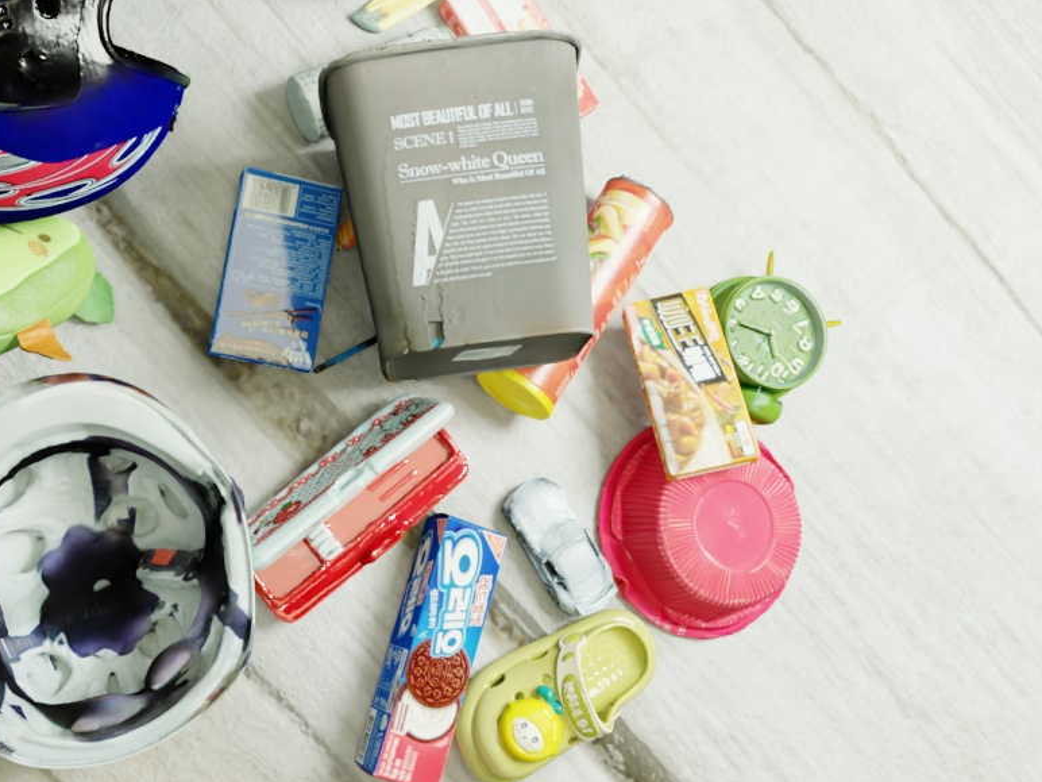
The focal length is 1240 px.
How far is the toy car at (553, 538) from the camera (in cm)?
103.1
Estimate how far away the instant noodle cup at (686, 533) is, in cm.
105.4
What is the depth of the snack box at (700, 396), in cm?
103.1
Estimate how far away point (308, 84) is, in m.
1.02
